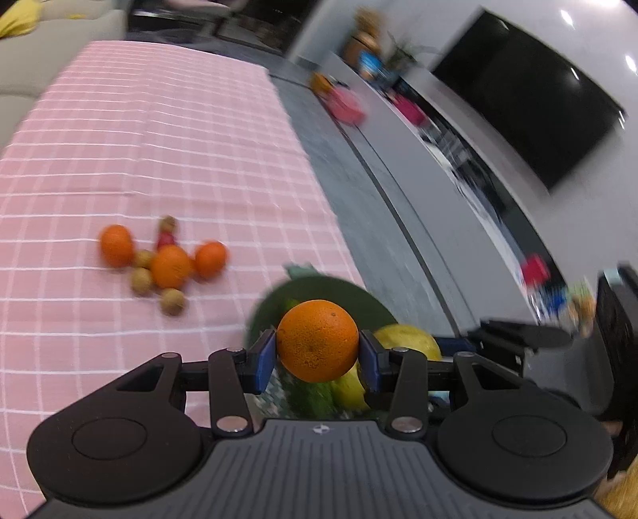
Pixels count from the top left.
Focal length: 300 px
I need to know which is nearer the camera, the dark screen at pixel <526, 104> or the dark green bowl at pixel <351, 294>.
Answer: the dark green bowl
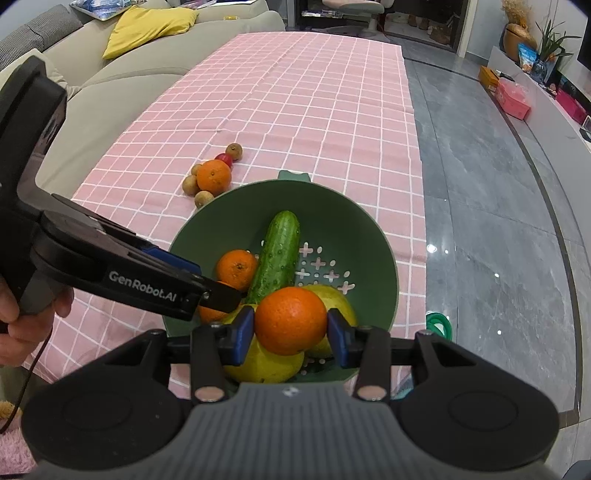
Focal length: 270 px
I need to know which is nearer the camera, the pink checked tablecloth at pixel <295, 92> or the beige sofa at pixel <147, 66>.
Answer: the pink checked tablecloth
